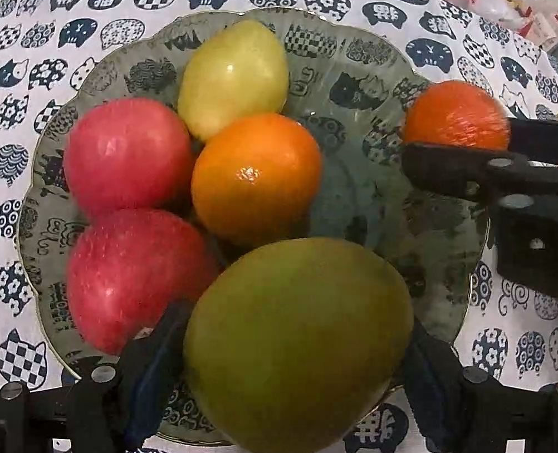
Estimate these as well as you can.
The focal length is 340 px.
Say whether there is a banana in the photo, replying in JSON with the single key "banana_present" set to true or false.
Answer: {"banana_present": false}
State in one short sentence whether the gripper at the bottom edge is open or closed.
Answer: The gripper is open, with its two jaws spread apart.
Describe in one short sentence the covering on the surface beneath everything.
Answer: It is a white cloth printed with dark, patterned animal shapes.
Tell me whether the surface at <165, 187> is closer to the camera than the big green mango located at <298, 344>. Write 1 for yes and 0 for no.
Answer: 0
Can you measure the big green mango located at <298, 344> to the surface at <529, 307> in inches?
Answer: 8.7 inches
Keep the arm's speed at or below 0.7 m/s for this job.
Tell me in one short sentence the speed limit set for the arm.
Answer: The arm's speed limit is 0.7 m/s.
